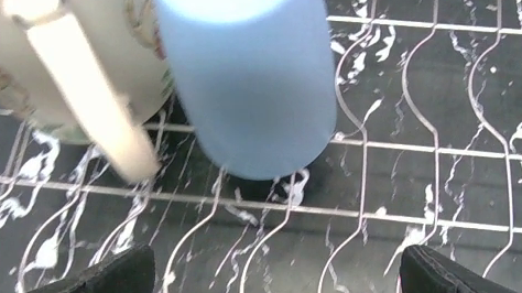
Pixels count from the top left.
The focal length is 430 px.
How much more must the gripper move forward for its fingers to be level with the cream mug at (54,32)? 56 millimeters
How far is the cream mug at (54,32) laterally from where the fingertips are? left 75 millimeters
